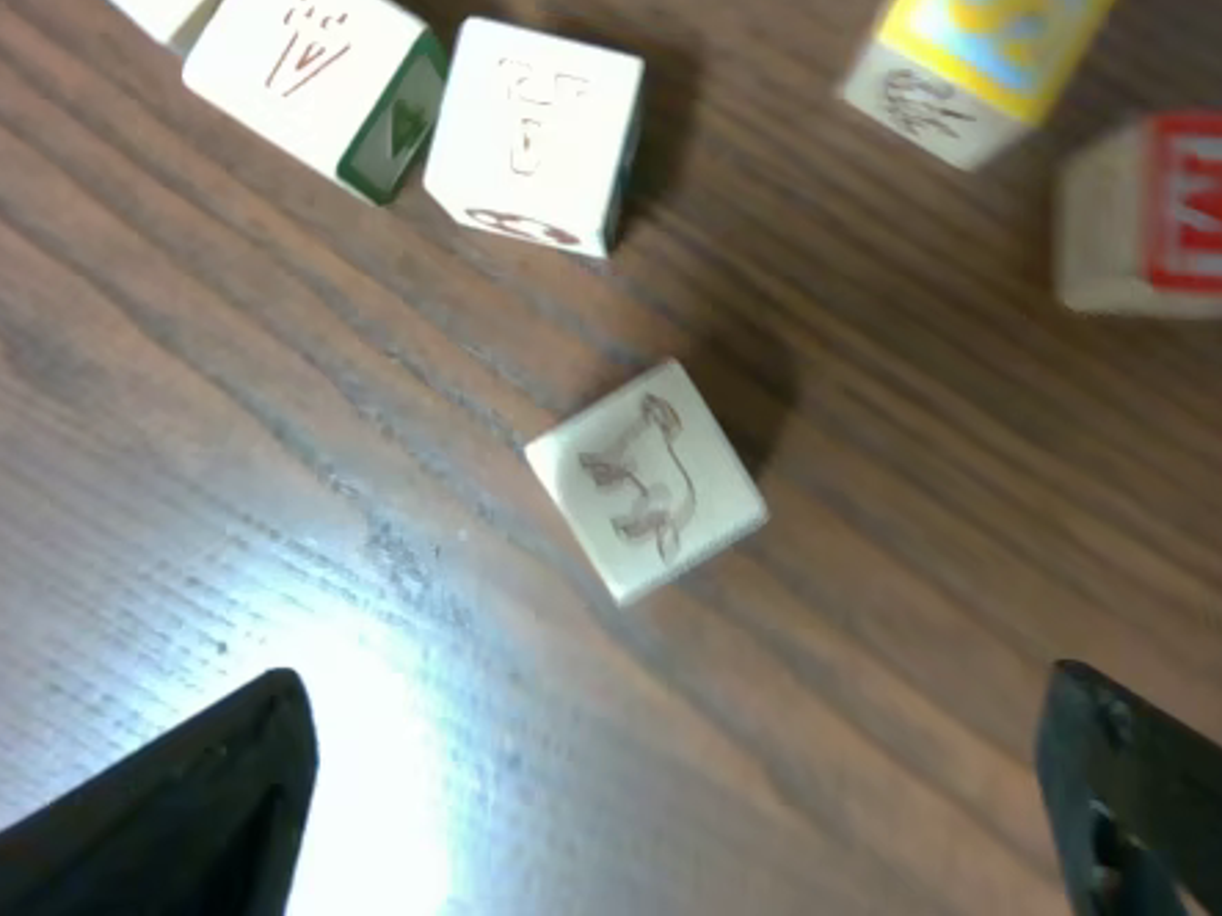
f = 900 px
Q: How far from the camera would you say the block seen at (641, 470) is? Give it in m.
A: Maybe 0.147 m.
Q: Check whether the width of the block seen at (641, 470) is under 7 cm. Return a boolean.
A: true
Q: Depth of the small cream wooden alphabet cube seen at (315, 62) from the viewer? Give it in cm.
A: I'd estimate 14.3 cm.
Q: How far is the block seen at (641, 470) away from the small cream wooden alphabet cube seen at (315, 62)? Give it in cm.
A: Roughly 8.4 cm.
